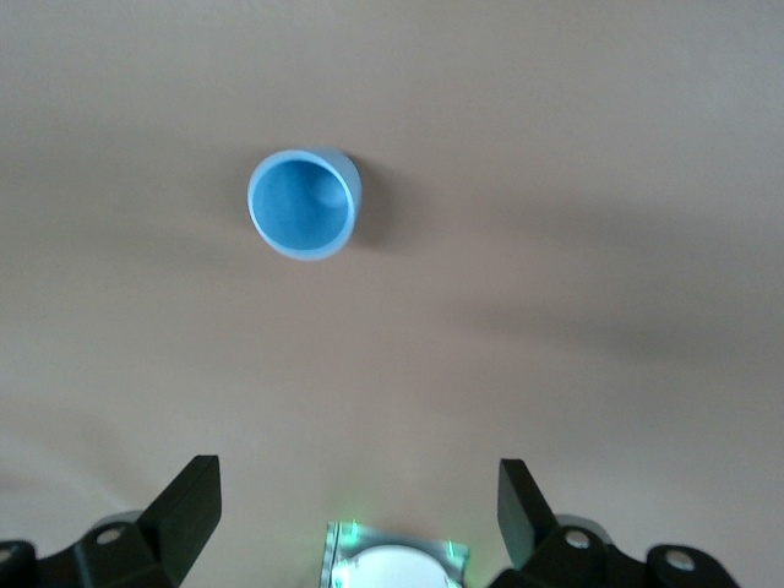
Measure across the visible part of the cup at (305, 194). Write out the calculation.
Real size ~ 8.1 cm
Edges: (305, 150), (305, 260)
Size in pixels = 260 - 150 = 110 px
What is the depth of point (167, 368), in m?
0.55
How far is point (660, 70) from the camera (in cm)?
37.7
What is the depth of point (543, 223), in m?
0.44
